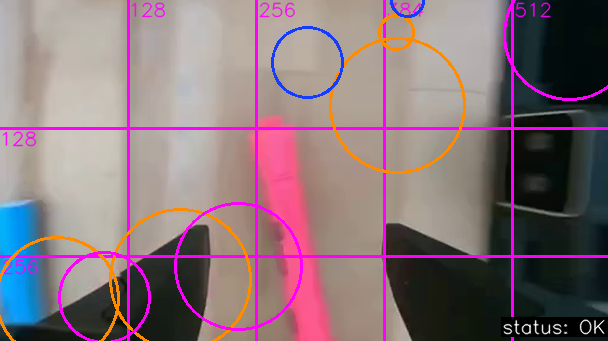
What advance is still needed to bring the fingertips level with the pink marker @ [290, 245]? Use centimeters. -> Approx. 7.2 centimeters.
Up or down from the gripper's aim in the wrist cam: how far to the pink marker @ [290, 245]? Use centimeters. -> Around 4.5 centimeters down, I think.
